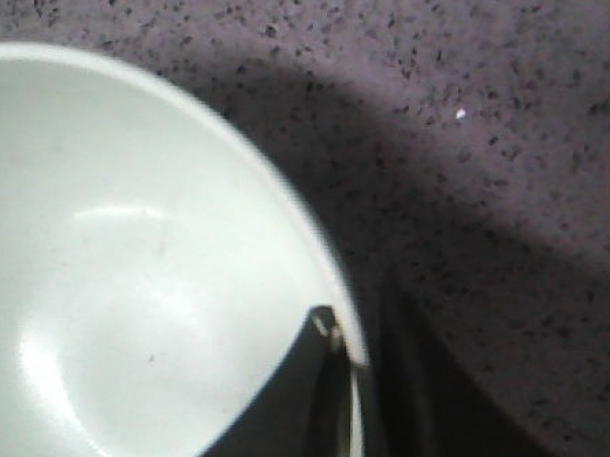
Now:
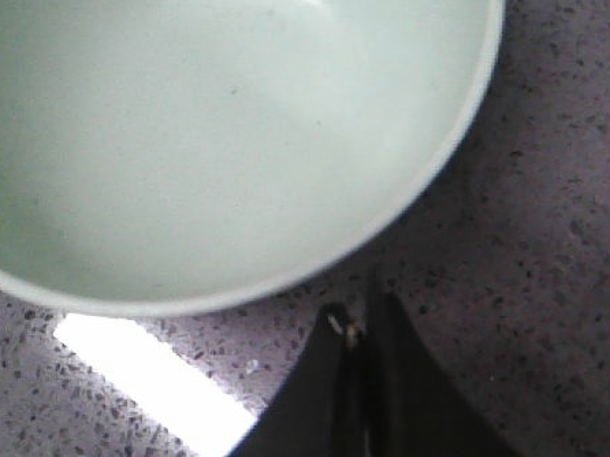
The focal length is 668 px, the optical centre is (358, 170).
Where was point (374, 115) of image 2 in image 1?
hidden
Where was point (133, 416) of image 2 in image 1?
out of view
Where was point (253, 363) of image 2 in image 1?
out of view
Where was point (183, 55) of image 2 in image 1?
[76, 341]
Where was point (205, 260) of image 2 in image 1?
out of view
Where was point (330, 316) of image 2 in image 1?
on the gripper
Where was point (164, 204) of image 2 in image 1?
out of view
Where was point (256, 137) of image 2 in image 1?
[177, 426]
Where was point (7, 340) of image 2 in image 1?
out of view
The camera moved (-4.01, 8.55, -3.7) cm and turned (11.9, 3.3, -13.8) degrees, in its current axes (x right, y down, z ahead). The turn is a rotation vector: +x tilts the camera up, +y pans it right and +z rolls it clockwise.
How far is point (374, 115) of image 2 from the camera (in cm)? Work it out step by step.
Same point in image 1: hidden, so can't triangulate
Depth by eye ≈ 17.2 cm
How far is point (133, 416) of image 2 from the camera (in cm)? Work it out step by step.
Same point in image 1: out of view, so can't triangulate
Depth by eye ≈ 16.1 cm
